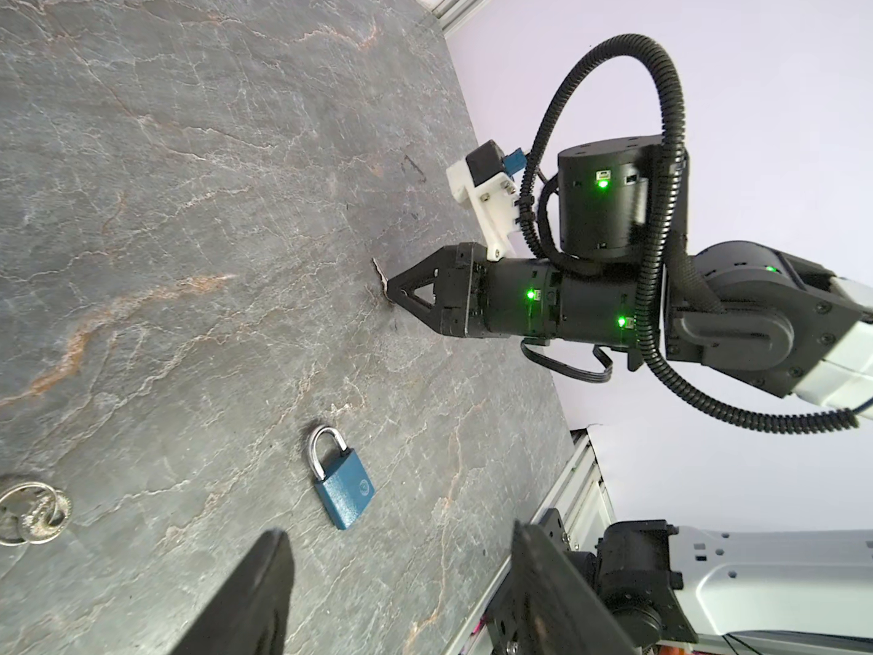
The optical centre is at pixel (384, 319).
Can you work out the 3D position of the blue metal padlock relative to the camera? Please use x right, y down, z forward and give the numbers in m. (-0.034, 0.109, 0.282)
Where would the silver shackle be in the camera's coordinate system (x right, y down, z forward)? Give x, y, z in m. (-0.051, 0.074, 0.296)
